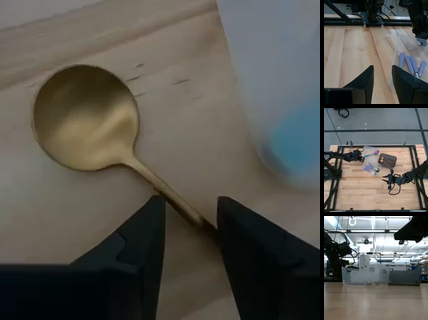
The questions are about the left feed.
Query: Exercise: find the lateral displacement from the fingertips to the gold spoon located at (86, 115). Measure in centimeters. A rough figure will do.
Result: left by 4
